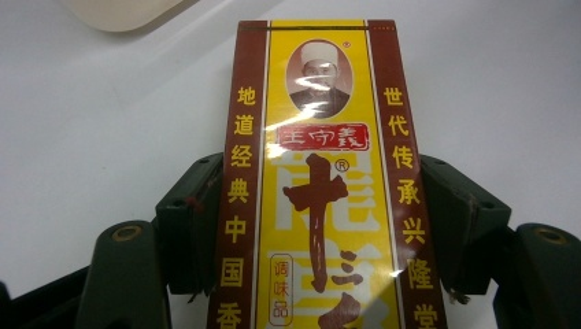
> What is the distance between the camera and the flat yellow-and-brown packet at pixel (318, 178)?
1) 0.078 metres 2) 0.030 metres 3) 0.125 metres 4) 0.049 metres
1
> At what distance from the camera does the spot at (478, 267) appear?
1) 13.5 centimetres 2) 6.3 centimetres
2
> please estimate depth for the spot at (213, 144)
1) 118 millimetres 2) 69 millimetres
1
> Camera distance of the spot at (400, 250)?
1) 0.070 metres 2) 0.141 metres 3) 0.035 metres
1
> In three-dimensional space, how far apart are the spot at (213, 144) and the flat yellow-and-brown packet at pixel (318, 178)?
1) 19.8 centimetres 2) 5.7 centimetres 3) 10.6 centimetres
2
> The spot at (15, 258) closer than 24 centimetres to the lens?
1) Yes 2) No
1
